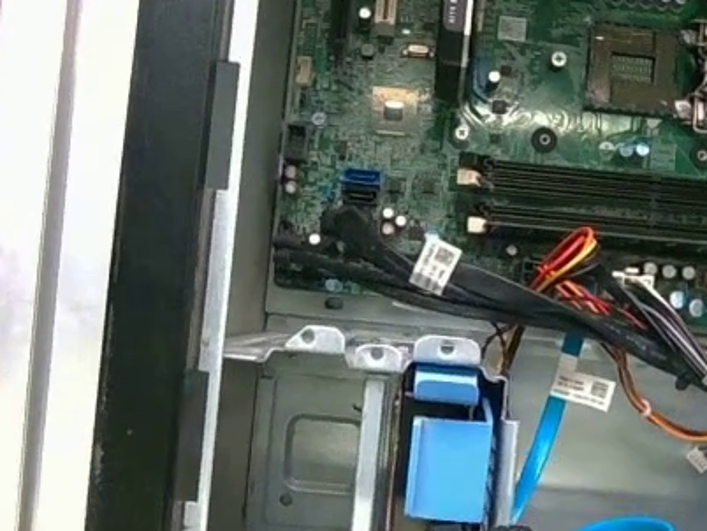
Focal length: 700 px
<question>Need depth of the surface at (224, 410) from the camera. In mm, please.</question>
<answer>About 280 mm.</answer>
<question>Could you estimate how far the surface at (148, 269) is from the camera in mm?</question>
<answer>The camera is 171 mm from the surface at (148, 269).</answer>
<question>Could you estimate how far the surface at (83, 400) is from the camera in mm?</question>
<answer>It's about 352 mm away.</answer>
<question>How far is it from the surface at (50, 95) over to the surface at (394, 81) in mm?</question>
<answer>~171 mm</answer>
